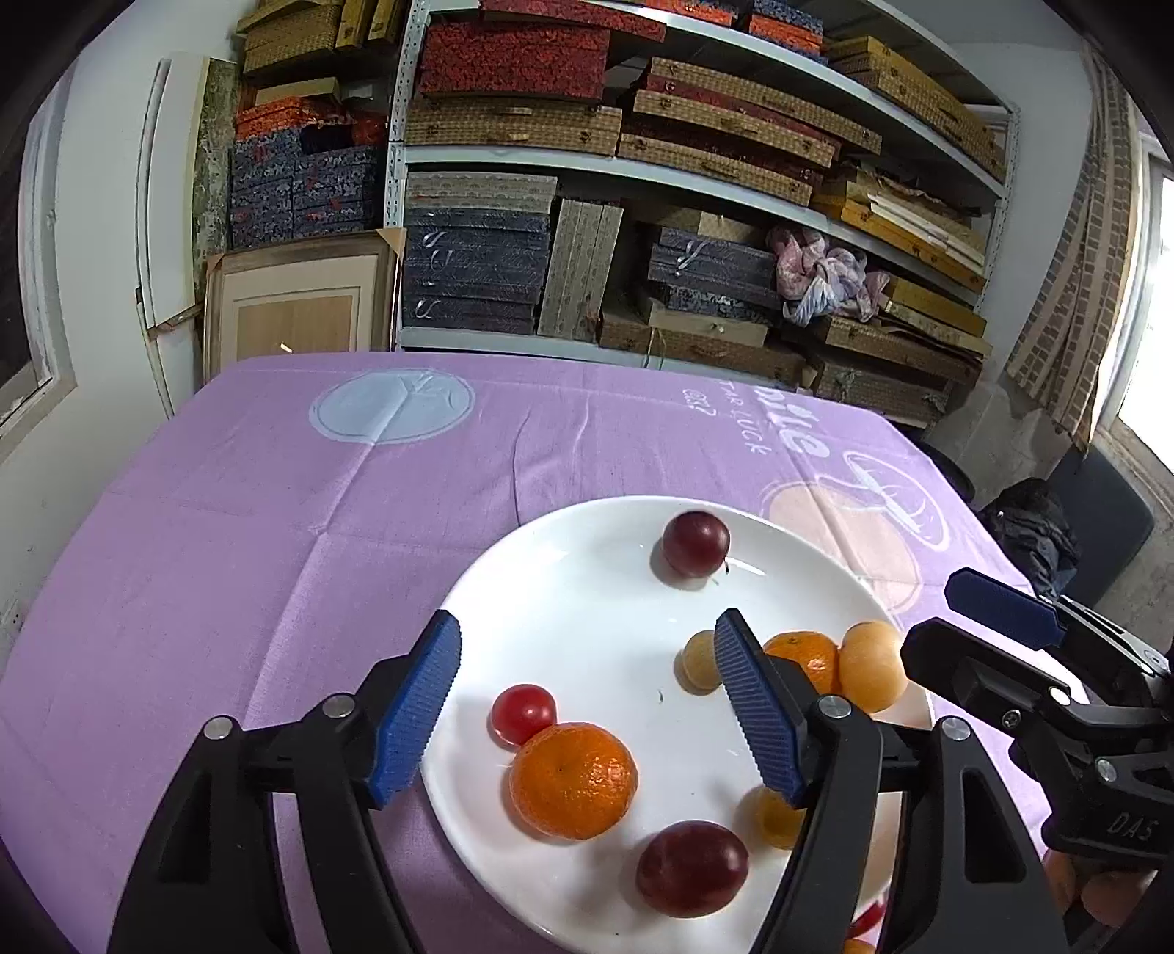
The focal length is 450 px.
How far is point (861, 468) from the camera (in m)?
0.444
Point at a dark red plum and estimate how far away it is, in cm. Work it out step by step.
Location: (695, 542)
Edge pixels: (682, 578), (707, 512)
Size in pixels = sqrt((707 - 682)^2 + (578 - 512)^2) = 71 px
True size: about 4.1 cm
Distance from the camera = focal length * true size / size in pixels = 450 * 4.1 / 71 = 26.0 cm
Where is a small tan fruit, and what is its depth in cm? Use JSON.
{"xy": [701, 658], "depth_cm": 20.3}
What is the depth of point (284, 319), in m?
0.944
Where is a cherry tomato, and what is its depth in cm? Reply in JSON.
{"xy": [523, 712], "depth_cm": 16.5}
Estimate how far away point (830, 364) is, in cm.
113.7
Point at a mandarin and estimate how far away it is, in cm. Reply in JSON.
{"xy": [573, 778], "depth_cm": 13.3}
